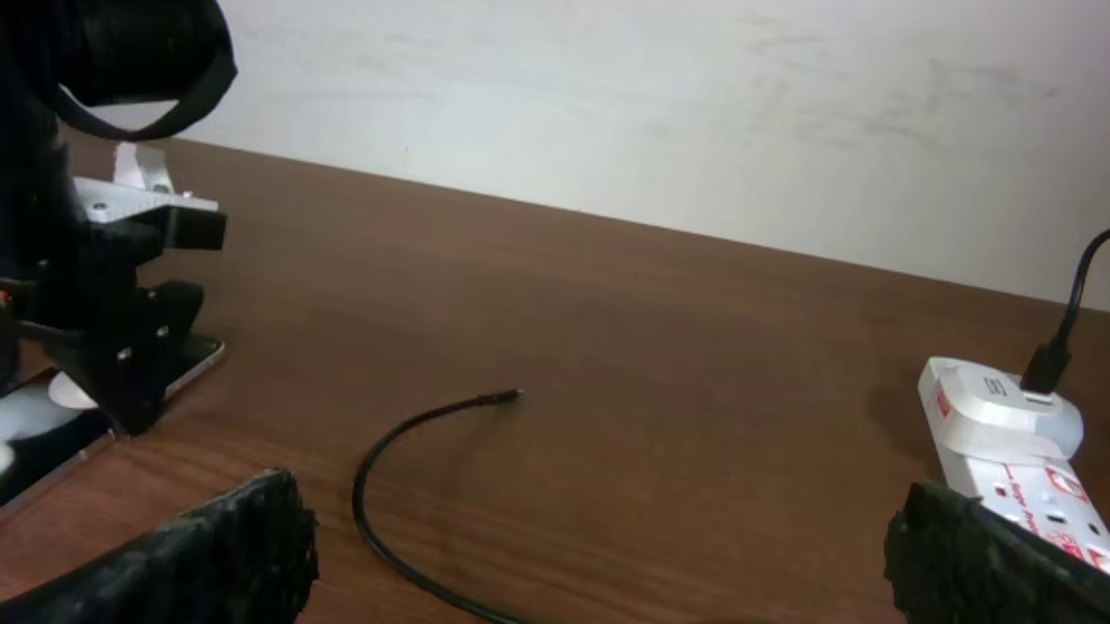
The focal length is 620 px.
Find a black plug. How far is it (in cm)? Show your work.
Pixel: (1043, 372)
Opposite edges: (1034, 391), (1060, 339)
Apparent span = sqrt((1060 - 1034)**2 + (391 - 339)**2) = 58 px
Physical span ~ 3.1 cm
Distance from the camera = focal length * physical span / apparent span = 620 * 3.1 / 58 = 33.1 cm
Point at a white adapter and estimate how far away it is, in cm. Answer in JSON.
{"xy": [1005, 431], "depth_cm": 32.6}
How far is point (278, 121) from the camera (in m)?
0.679
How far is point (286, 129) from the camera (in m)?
0.681
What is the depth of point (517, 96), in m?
0.610
